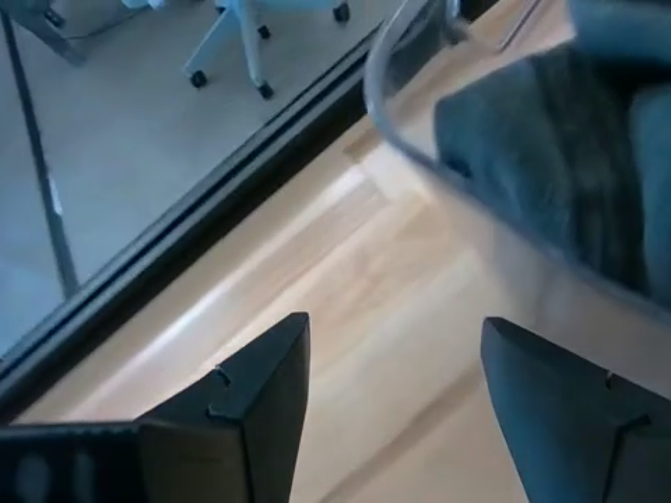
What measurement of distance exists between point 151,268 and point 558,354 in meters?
0.21

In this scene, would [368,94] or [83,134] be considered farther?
[83,134]

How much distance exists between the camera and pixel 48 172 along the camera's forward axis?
6.926 feet

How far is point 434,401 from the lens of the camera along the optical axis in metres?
0.16

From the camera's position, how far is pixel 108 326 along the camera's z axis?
0.797 ft

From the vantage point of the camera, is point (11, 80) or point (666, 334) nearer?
point (666, 334)

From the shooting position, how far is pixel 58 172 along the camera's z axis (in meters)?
2.07

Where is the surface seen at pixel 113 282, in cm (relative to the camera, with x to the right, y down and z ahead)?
(-11.5, 1.6, 24.1)

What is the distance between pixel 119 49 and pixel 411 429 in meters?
2.63

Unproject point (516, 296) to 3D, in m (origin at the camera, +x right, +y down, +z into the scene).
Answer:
(0.066, 0.016, 0.161)

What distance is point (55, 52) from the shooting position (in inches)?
101.62

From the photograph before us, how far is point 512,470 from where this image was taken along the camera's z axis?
0.457 feet

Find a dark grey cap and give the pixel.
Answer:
(664, 155)

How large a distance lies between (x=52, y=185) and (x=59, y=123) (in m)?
0.40

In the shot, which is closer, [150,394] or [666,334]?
[666,334]

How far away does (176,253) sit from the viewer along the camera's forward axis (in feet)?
0.78

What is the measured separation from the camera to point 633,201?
0.12m

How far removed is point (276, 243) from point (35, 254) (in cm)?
201.9
